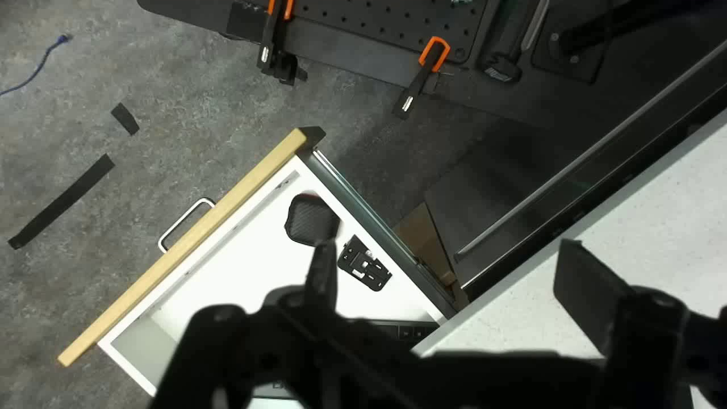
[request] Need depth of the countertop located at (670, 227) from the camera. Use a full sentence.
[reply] The depth of the countertop located at (670, 227) is 42.6 cm.
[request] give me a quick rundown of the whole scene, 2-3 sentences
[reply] The camera looks down past a black gripper at an open white-interior drawer holding a few dark parts, next to a pale speckled countertop. Behind it is a dark work surface with a perforated plate and orange-and-black clamps. The mottled grey floor has two black strips and the end of a blue cable on it.
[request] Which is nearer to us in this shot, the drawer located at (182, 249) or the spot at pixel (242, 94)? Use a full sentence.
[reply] Looking at the drawer located at (182, 249) and the spot at pixel (242, 94), what sits nearer the lens is the drawer located at (182, 249).
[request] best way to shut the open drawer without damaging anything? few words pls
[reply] Clear the gripper, then push the front gently.
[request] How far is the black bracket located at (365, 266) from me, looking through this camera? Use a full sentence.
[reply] The black bracket located at (365, 266) has a depth from the camera of 57.8 cm.
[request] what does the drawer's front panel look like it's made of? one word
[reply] Wood
